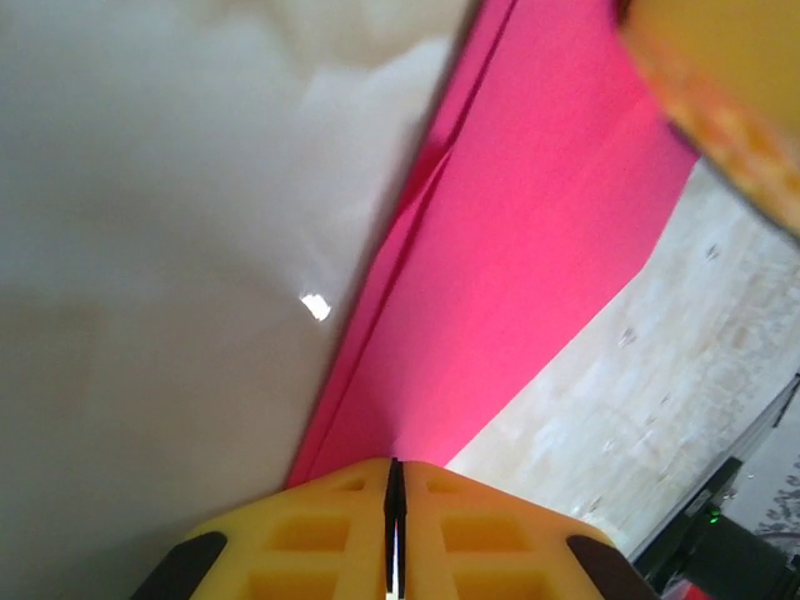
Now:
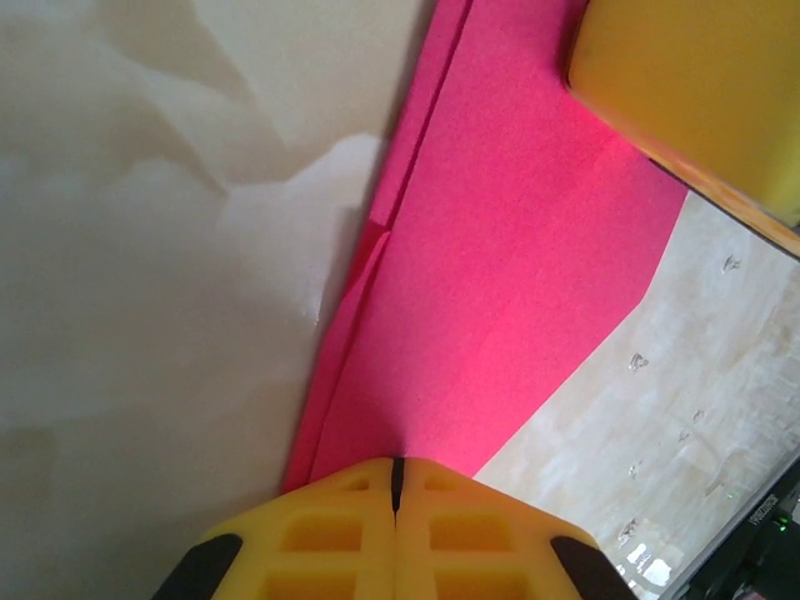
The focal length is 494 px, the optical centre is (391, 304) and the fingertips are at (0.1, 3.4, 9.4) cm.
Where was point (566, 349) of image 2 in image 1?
[573, 311]
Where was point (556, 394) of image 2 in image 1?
[555, 359]
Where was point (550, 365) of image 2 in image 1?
[556, 328]
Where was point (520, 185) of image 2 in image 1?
[563, 130]
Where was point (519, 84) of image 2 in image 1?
[580, 16]
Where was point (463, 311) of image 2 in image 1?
[490, 259]
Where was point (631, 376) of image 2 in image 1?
[619, 352]
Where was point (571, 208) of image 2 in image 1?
[599, 161]
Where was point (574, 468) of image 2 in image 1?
[562, 437]
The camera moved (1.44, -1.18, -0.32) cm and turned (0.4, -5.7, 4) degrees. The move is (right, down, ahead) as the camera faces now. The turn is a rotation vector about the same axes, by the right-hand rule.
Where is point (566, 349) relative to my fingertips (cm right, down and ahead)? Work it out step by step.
In image 1: (573, 311)
Lens distortion: small
Corrected for the turn = (573, 311) rotated by (-0.4, 5.7, -4) degrees = (631, 300)
Disparity in x = 631 - 566 = 65 px
Pixels from centre = 631 - 391 = 240 px
Depth = (focal length * move right - pixels from centre * move ahead) / disparity = (494 * 1.44 - 240 * (-0.32)) / 65 = (711.36 - (-76.8)) / 65 = 788.16 / 65 = 12.1 cm
Right of the camera = (x - centre x) * depth / focal length = (566 - 391) * 12.1 / 494 = 4.3 cm
Down from the camera = (y - centre y) * depth / focal length = (349 - 304) * 12.1 / 494 = 1.1 cm
Offset = (right, down, depth) - fingertips = (4.3, 1.1, 12.1) - (0.1, 3.4, 9.4) = (4.2, -2.3, 2.7) cm
Would closing now pinch that exact spot? no
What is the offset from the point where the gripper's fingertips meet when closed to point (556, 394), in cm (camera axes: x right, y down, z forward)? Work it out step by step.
In image 1: (555, 359)
Lens distortion: small
Corrected for the turn = (555, 359) rotated by (-0.4, 5.7, -4) degrees = (615, 351)
Disparity in x = 615 - 556 = 59 px
Pixels from centre = 615 - 391 = 224 px
Depth = (focal length * move right - pixels from centre * move ahead) / disparity = (494 * 1.44 - 224 * (-0.32)) / 59 = (711.36 - (-71.68)) / 59 = 783.04 / 59 = 13.3 cm
Right of the camera = (x - centre x) * depth / focal length = (556 - 391) * 13.3 / 494 = 4.4 cm
Down from the camera = (y - centre y) * depth / focal length = (394 - 304) * 13.3 / 494 = 2.4 cm
Offset = (right, down, depth) - fingertips = (4.4, 2.4, 13.3) - (0.1, 3.4, 9.4) = (4.3, -1.0, 3.9) cm
Would closing now pinch that exact spot? no
